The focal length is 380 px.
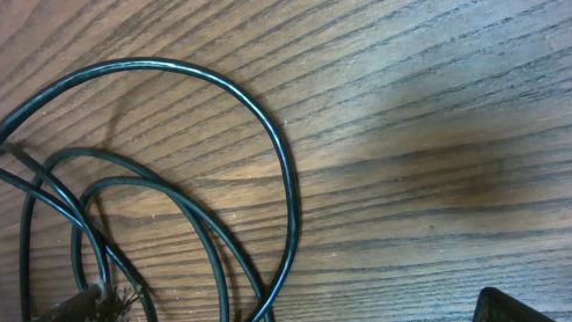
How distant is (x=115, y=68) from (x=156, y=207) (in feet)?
0.221

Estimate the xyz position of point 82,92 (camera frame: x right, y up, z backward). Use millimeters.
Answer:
(-102, 35, -193)

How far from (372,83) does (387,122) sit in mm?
15

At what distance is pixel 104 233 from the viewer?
19.8 cm

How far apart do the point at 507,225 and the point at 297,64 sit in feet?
0.314

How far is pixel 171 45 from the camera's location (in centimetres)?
16.9

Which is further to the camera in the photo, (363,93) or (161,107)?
(161,107)

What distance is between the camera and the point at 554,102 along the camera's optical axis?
115mm

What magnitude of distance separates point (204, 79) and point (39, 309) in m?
0.179

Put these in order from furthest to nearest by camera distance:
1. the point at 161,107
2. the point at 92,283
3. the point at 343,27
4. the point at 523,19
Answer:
the point at 92,283 → the point at 161,107 → the point at 343,27 → the point at 523,19

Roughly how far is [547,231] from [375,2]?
0.320 feet

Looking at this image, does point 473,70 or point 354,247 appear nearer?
point 473,70

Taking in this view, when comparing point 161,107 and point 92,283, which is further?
point 92,283

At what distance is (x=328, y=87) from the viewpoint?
14.3cm

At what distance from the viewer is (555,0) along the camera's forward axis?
112mm

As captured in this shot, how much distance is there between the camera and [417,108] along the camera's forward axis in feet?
0.431

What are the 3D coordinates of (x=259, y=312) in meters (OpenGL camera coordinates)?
(-0.011, -0.065, -0.162)

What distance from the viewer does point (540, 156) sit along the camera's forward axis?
11.8cm

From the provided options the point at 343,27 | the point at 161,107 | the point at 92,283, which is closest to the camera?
the point at 343,27

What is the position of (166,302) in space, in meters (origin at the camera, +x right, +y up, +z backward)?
(-0.059, -0.070, -0.187)

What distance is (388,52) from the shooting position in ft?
0.437

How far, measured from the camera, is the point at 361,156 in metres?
0.141

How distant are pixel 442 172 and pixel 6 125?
0.211 metres
